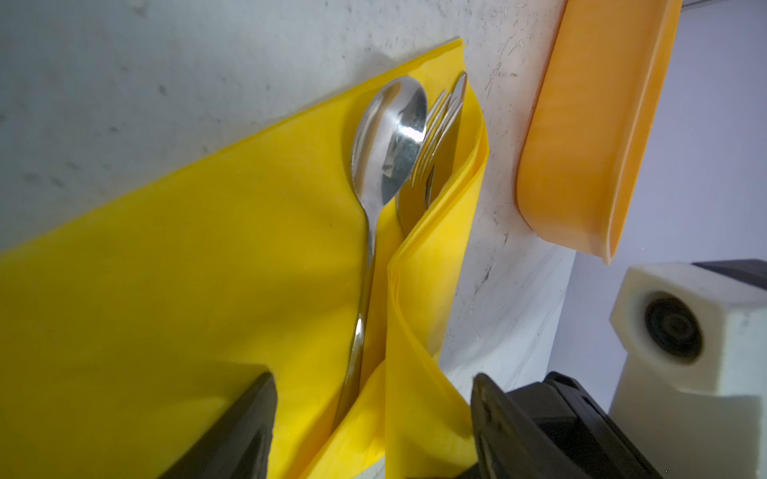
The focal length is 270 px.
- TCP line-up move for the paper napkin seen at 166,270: left: 52 millimetres, up: 50 millimetres
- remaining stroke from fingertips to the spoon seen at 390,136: 37 millimetres
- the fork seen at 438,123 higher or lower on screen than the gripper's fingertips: higher
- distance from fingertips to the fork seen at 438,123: 112 millimetres
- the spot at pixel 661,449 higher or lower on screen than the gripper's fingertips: lower
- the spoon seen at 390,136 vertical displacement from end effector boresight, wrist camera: up: 74 millimetres
